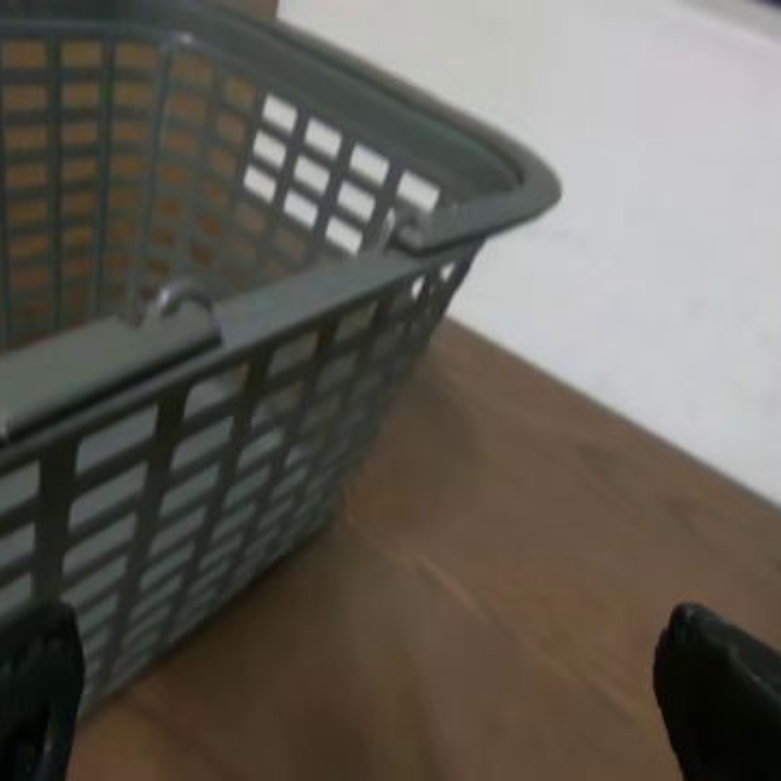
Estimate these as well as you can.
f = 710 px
Compared with the fingertips, the basket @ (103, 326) sits off to the side by 5.3 cm to the left.
Measured along the approach axis, the fingertips are short of the basket by 6.4 cm.
Seen from the wrist camera, the basket sits off the gripper axis vertically, at 2.1 cm up.
